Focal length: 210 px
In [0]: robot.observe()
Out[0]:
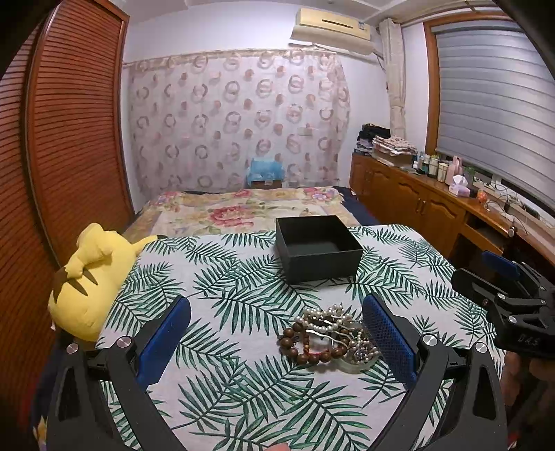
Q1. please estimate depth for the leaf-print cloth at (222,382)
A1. In camera coordinates, the leaf-print cloth at (222,382) has a depth of 20cm.

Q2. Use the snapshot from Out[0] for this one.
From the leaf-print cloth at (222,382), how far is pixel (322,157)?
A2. The straight-line distance between the leaf-print cloth at (222,382) and pixel (322,157) is 224cm.

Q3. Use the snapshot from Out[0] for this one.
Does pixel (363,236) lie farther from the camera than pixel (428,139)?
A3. no

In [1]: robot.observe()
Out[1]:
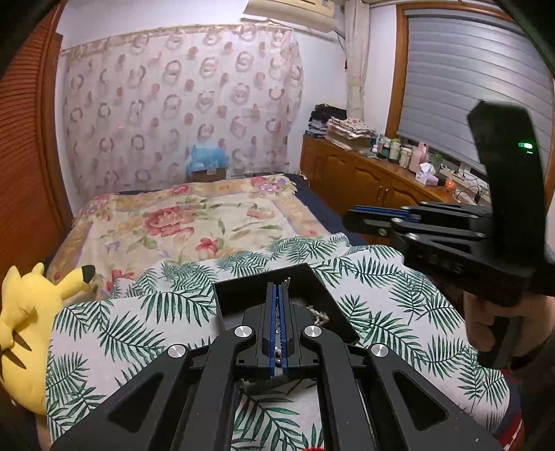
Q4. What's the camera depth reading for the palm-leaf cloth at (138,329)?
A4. The distance from the camera to the palm-leaf cloth at (138,329) comes out to 22cm.

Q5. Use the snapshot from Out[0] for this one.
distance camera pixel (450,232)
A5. The distance from the camera to pixel (450,232) comes out to 104cm.

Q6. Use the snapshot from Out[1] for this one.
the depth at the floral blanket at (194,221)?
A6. The distance from the camera to the floral blanket at (194,221) comes out to 95cm.

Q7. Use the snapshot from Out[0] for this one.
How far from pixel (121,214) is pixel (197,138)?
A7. The real-world distance between pixel (197,138) and pixel (121,214) is approximately 118cm.

